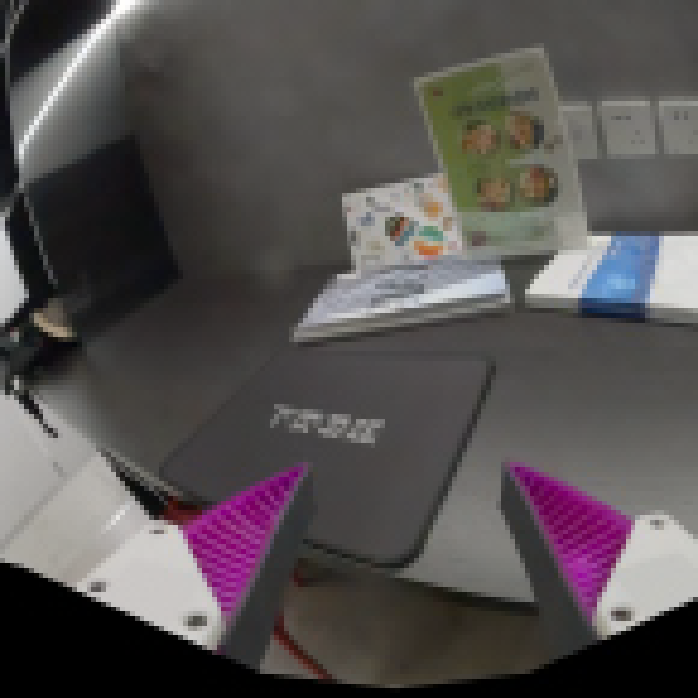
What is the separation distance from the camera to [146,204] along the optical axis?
109.4 cm

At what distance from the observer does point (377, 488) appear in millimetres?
315

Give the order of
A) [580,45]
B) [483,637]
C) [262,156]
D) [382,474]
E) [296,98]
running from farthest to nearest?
1. [483,637]
2. [262,156]
3. [296,98]
4. [580,45]
5. [382,474]

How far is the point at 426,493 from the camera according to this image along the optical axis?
296 mm

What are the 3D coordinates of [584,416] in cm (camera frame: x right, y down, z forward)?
(19.3, 6.1, 30.8)

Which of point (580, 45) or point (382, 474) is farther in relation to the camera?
point (580, 45)

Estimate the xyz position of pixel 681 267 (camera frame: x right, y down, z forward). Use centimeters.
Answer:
(41.8, -9.4, 40.3)

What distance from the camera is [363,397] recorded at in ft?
1.41

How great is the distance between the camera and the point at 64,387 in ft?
2.34

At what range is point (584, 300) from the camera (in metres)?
0.43

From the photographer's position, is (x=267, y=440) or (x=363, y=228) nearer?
(x=267, y=440)

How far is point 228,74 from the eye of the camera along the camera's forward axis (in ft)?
2.54

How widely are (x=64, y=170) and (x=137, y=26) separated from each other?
47.7 cm

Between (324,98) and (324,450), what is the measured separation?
65.7 cm

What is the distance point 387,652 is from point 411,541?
40.05 inches

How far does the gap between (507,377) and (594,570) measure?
32.9cm

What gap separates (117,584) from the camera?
74mm

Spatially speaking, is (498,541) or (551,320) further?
(551,320)

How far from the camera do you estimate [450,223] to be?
0.70 m

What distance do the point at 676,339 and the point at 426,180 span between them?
0.50 meters

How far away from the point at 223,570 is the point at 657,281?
517mm

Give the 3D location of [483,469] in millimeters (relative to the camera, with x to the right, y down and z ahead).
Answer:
(101, 94, 304)

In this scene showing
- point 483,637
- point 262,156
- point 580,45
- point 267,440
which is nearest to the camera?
point 267,440
